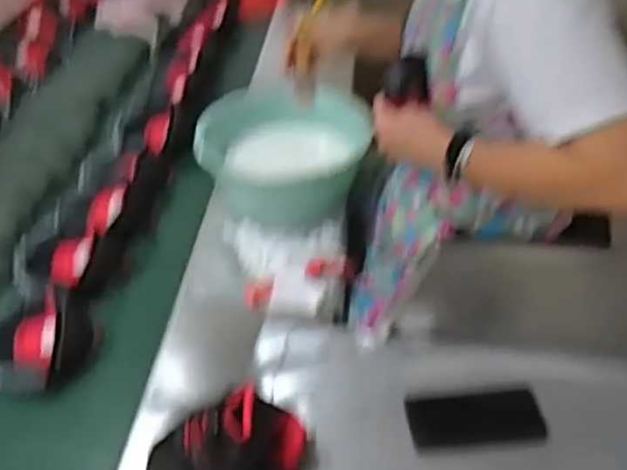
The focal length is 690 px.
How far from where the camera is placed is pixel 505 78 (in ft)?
2.47

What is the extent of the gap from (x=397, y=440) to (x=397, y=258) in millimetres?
286

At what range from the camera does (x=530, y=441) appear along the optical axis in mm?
858

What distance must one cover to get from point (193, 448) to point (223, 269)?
38.4cm

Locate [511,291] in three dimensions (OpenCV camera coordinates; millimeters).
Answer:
(290, 84, 1008)

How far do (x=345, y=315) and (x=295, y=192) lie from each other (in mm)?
263

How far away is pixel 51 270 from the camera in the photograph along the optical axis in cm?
111.8

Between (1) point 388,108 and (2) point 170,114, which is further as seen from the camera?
(2) point 170,114

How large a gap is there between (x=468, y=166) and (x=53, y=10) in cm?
160.9

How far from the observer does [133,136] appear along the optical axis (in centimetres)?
144.1

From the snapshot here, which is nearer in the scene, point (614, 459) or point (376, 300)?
point (614, 459)

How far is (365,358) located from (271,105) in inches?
24.37

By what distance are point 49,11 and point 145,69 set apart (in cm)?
49.0

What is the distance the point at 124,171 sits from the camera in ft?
4.27

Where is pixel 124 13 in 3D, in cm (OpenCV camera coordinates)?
(-53.6, -62.8, 194.8)

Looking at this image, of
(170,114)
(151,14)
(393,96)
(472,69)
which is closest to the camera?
(472,69)

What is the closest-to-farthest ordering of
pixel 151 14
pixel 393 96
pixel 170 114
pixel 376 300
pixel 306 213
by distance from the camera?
pixel 393 96
pixel 376 300
pixel 306 213
pixel 170 114
pixel 151 14

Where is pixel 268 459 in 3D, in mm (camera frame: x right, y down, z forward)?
(-51, 255, 774)

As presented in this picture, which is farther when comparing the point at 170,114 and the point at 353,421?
the point at 170,114

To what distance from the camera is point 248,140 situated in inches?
50.78

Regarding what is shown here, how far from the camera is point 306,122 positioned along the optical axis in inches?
52.23

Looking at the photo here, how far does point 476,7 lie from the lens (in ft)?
2.47

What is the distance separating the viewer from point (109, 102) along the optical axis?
5.110 ft
